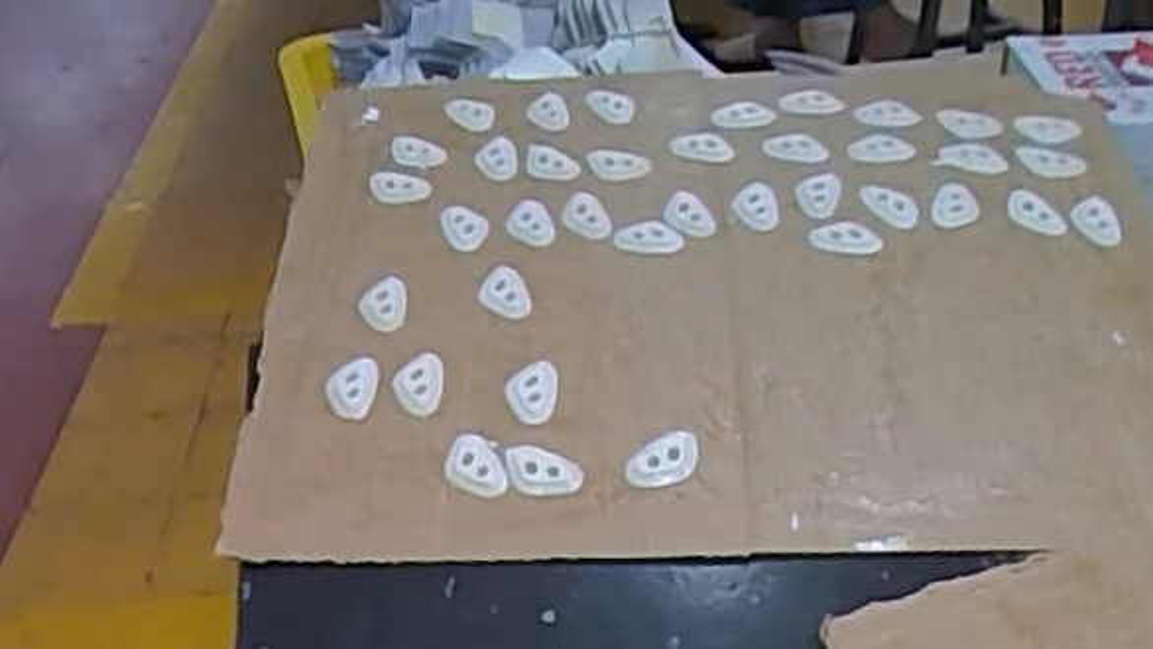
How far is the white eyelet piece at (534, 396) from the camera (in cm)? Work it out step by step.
Edges: (538, 361), (538, 425)
True size ≈ 2.1 cm
Size in the image = 425 − 361 = 64 px
Focal length ≈ 1230 px
Depth = focal length × true size / size in the image = 1230 × 2.1 / 64 = 40.4 cm
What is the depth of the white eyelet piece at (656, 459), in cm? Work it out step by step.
Edges: (624, 474), (699, 448)
True size ≈ 2.5 cm
Size in the image = √((699 − 624)² + (474 − 448)²) = 79 px
Depth = focal length × true size / size in the image = 1230 × 2.5 / 79 = 38.9 cm
